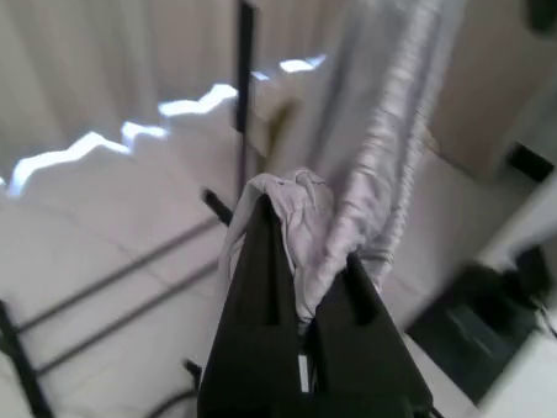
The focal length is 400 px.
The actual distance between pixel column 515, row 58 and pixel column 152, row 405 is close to 152.0 centimetres.
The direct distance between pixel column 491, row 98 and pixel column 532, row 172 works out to 41.3 centimetres.
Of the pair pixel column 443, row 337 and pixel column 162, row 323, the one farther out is pixel column 162, row 323.
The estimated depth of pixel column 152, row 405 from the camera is 99.6 centimetres.
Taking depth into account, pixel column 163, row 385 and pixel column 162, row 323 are 16.7 centimetres apart.
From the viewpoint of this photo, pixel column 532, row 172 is 165.1 centimetres away.
